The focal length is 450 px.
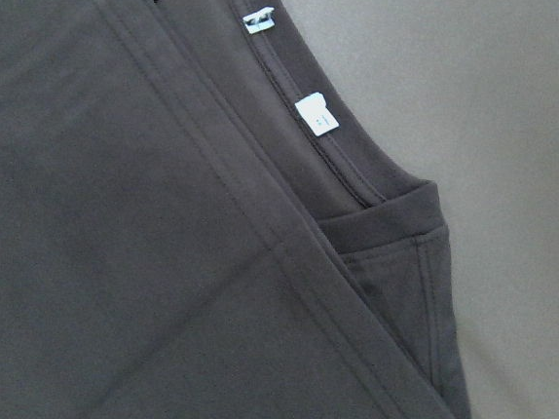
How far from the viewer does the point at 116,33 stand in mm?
219

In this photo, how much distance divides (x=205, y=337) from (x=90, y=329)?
0.174 feet

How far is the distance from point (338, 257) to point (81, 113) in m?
0.140

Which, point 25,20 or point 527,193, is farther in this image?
point 25,20

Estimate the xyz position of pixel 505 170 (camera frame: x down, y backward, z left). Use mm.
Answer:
(-17, -196, -99)

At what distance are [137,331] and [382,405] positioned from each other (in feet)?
0.358

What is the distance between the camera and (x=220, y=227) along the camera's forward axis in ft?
0.664

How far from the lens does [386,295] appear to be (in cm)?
19.3

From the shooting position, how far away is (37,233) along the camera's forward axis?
8.28 inches

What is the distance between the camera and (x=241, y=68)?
211 mm

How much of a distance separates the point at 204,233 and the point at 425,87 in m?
0.120

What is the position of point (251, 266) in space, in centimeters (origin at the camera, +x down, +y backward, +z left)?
(2.5, -19.9, 1.2)

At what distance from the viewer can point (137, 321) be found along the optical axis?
201 mm

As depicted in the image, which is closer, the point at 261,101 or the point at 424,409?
the point at 424,409

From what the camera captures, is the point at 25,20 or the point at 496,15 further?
the point at 25,20

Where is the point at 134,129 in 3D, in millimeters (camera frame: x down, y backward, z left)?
(-38, -212, 68)

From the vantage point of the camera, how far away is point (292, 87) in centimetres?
20.8

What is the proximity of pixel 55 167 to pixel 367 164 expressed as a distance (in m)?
0.146

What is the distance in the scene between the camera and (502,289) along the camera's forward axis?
0.191m

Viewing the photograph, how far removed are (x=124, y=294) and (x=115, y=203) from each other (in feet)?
0.138

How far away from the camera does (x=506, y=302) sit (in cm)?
19.0
